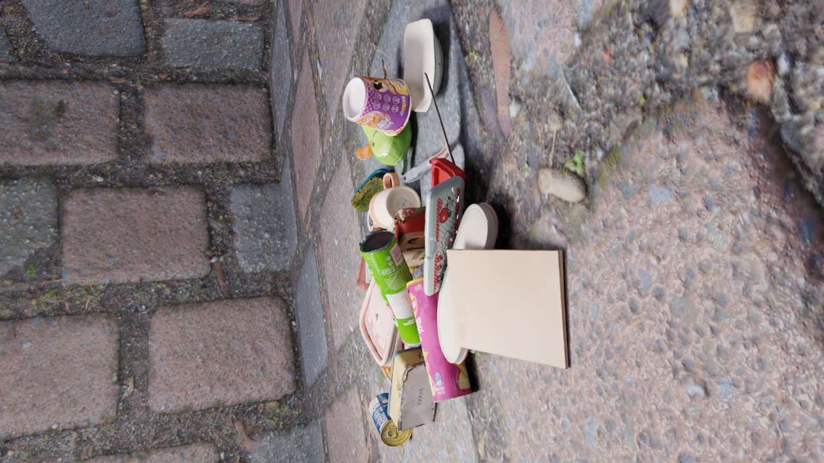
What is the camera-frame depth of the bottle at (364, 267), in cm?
138.8
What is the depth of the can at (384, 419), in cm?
137.5
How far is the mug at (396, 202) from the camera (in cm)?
123.4
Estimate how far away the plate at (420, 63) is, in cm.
109.5
